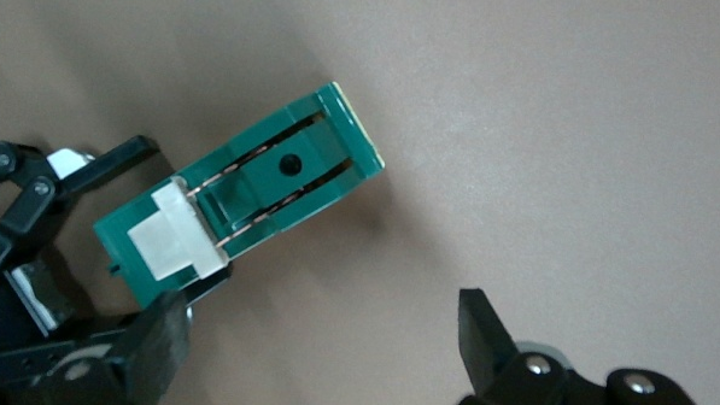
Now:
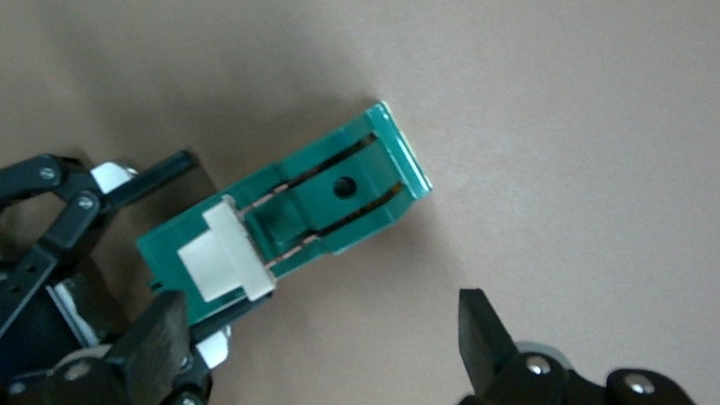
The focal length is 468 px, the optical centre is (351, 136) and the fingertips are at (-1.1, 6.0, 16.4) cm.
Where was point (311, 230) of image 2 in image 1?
[262, 208]
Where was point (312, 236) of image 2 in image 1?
[263, 215]
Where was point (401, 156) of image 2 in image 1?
[351, 134]
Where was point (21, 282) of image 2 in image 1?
out of view
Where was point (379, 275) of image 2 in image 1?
[339, 254]
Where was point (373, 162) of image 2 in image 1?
[319, 139]
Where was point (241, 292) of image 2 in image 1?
[192, 270]
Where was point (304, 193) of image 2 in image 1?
[252, 172]
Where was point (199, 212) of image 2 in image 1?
[150, 194]
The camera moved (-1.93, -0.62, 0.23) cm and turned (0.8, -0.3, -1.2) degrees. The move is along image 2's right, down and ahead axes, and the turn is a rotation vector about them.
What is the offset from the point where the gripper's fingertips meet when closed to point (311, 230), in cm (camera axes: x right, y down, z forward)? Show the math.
Match in image 1: (262, 208)
Lens distortion: small
Corrected for the turn = (262, 208) rotated by (-0.8, 0.3, 1.2) degrees = (263, 213)
Parallax in x = 263 − 311 = -48 px
Pixels from centre = 263 − 351 = -88 px
Depth = (focal length × move right − pixels from centre × move ahead) / parallax = (468 × (-1.93) − (-88) × 0.23) / (-48) = (-903.24 − (-20.24)) / (-48) = -883 / (-48) = 18.4 cm
Right of the camera = (x − centre x) × depth / focal length = (311 − 351) × 18.4 / 468 = -1.6 cm
Down from the camera = (y − centre y) × depth / focal length = (230 − 136) × 18.4 / 468 = 3.7 cm
From the fingertips = (right, down, depth) − fingertips = (-1.6, 3.7, 18.4) − (-1.1, 6.0, 16.4) = (-0.5, -2.3, 2.0) cm
Between the fingers? no
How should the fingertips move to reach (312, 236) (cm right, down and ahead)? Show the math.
Match in image 1: (263, 215)
Lens distortion: small
Corrected for the turn = (263, 215) rotated by (-0.8, 0.3, 1.2) degrees = (264, 220)
Parallax in x = 264 − 312 = -48 px
Pixels from centre = 264 − 351 = -87 px
Depth = (focal length × move right − pixels from centre × move ahead) / parallax = (468 × (-1.93) − (-87) × 0.23) / (-48) = (-903.24 − (-20.01)) / (-48) = -883.23 / (-48) = 18.4 cm
Right of the camera = (x − centre x) × depth / focal length = (312 − 351) × 18.4 / 468 = -1.5 cm
Down from the camera = (y − centre y) × depth / focal length = (236 − 136) × 18.4 / 468 = 3.9 cm
From the fingertips = (right, down, depth) − fingertips = (-1.5, 3.9, 18.4) − (-1.1, 6.0, 16.4) = (-0.4, -2.1, 2.0) cm
Between the fingers? no
